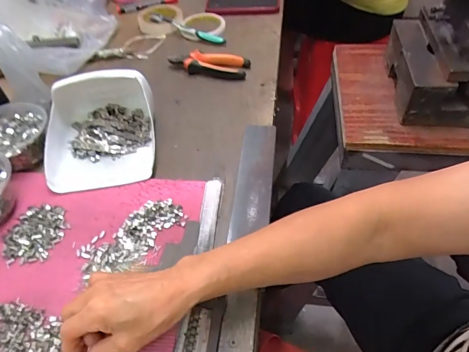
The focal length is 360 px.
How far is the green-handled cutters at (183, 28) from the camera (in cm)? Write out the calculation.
Edge pixels: (149, 17), (224, 44)
Actual size parallel to the image plane ≈ 16.8 cm
Apparent size = √((224 − 149)² + (44 − 17)²) = 80 px
Depth = focal length × actual size ÷ apparent size = 360 × 16.8 ÷ 80 = 75.6 cm
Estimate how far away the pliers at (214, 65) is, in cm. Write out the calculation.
Edge pixels: (168, 58), (249, 68)
Actual size parallel to the image plane ≈ 15.1 cm
Apparent size = √((249 − 168)² + (68 − 58)²) = 82 px
Depth = focal length × actual size ÷ apparent size = 360 × 15.1 ÷ 82 = 66.3 cm
